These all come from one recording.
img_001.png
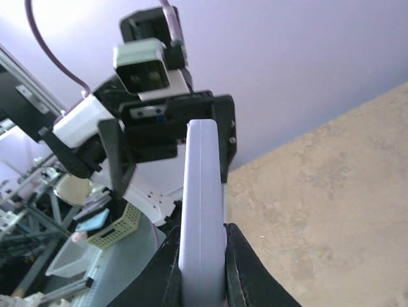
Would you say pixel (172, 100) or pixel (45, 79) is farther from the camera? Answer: My answer is pixel (45, 79).
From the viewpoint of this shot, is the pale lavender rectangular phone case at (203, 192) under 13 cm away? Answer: Yes
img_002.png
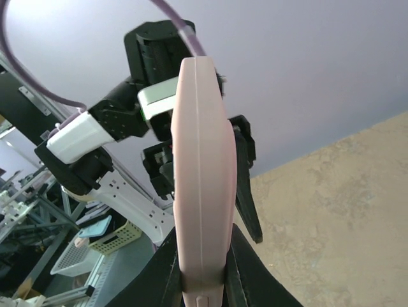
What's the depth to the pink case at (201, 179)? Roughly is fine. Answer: It's 5 cm away.
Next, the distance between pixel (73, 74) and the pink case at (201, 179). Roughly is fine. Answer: I get 80 cm.
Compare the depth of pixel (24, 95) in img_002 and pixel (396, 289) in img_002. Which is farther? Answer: Pixel (24, 95) in img_002, by depth.
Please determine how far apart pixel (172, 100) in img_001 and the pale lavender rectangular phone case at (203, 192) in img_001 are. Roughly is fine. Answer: roughly 20 cm
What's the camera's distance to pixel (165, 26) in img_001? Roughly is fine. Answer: It's 27 cm away.
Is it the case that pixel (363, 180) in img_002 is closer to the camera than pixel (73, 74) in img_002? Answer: Yes
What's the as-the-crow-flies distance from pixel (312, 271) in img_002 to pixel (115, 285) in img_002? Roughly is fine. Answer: About 61 cm, straight-line.
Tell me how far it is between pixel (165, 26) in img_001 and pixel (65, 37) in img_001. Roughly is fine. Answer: It comes to 59 cm.
